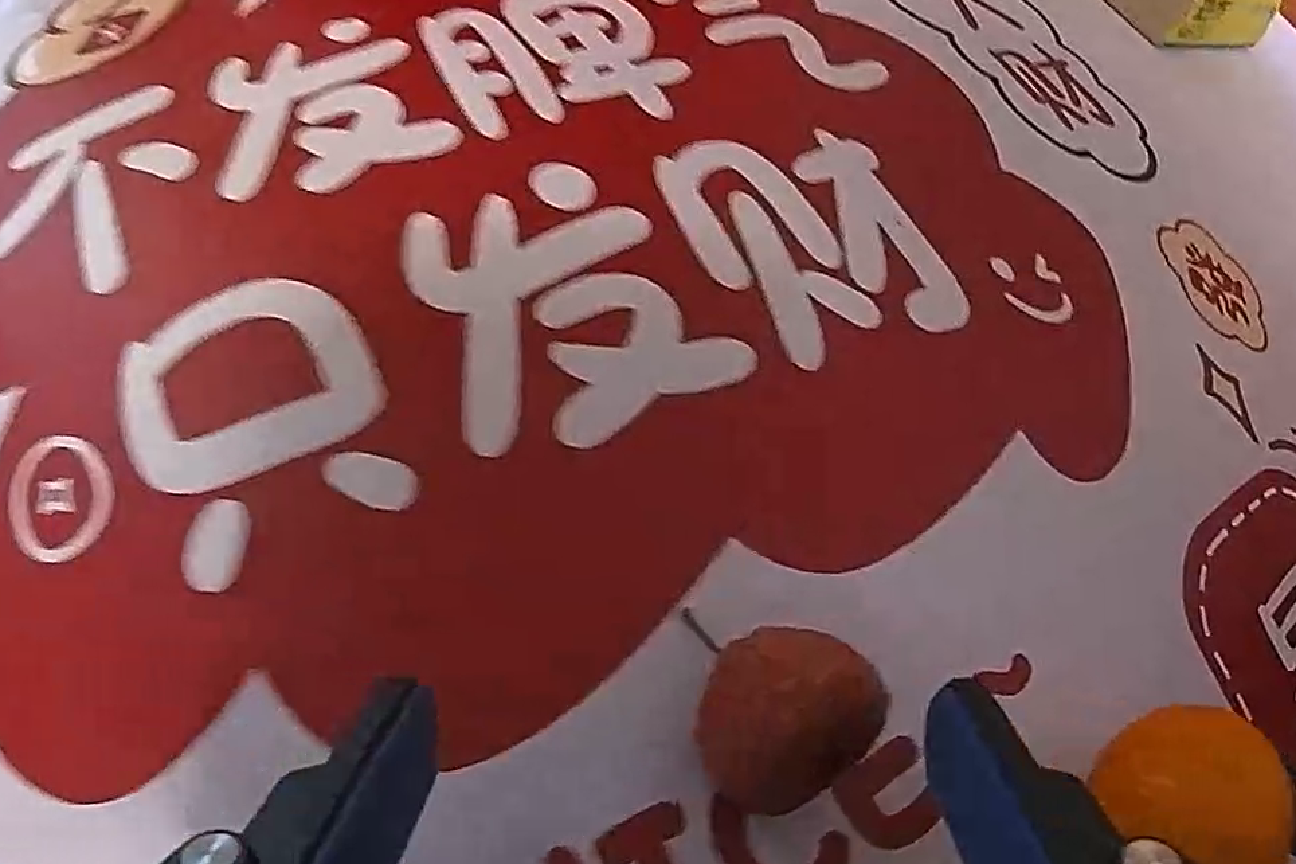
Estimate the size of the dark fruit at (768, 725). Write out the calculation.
Physical size ≈ 3.1 cm
Endpoints: (713, 781), (848, 646)
Apparent size = √((848 − 713)² + (781 − 646)²) = 191 px
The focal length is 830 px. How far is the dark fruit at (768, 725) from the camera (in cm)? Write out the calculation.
Depth = focal length × physical size ÷ apparent size = 830 × 3.1 ÷ 191 = 13.5 cm
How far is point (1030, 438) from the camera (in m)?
0.190
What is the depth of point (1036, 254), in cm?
22.1
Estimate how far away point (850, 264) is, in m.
0.204
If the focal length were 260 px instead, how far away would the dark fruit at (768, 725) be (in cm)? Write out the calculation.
Depth = focal length × physical size ÷ apparent size = 260 × 3.1 ÷ 191 = 4.2 cm
